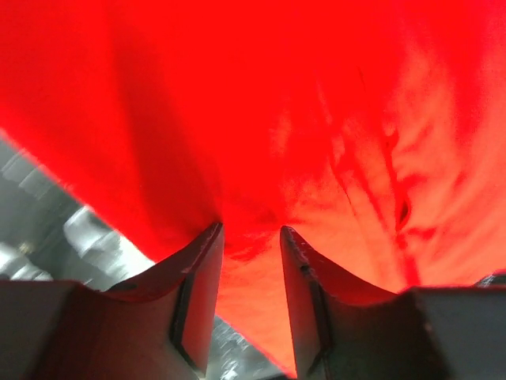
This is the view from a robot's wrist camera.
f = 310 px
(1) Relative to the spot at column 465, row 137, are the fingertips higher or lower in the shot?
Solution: lower
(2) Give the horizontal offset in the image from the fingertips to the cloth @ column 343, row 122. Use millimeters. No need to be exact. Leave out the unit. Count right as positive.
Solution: 40
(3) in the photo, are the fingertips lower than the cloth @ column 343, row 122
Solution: yes
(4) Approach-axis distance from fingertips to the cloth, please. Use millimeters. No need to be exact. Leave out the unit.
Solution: 28
